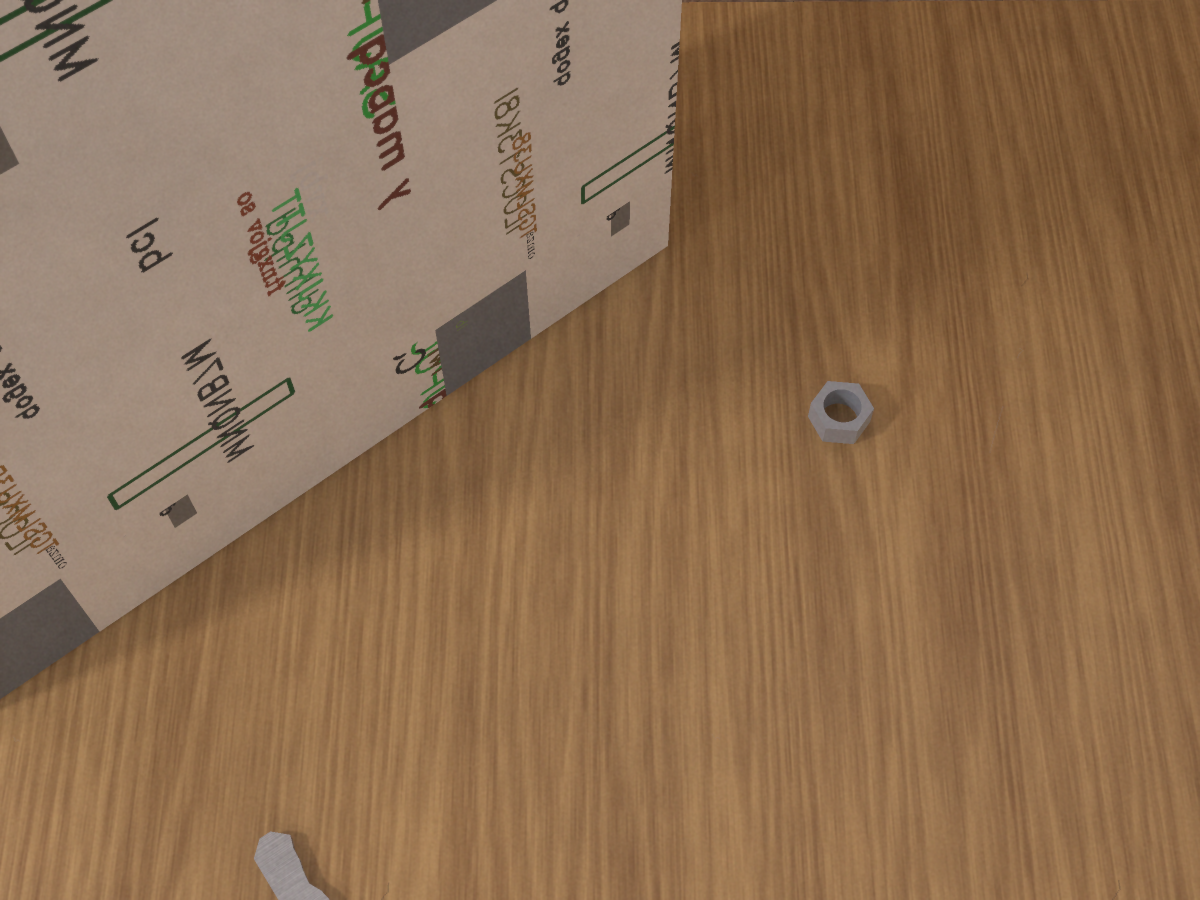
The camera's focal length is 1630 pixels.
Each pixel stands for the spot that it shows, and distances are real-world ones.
Euclidean distance the spot at pixel (111, 152) to the spot at pixel (594, 87)	11cm
spatial distance the nut at (845, 397) to the spot at pixel (614, 216)	7cm
farther from lens, the spot at pixel (568, 51) or the spot at pixel (986, 209)	the spot at pixel (986, 209)
3D distance between the spot at pixel (568, 51) and the spot at pixel (986, 209)	14cm
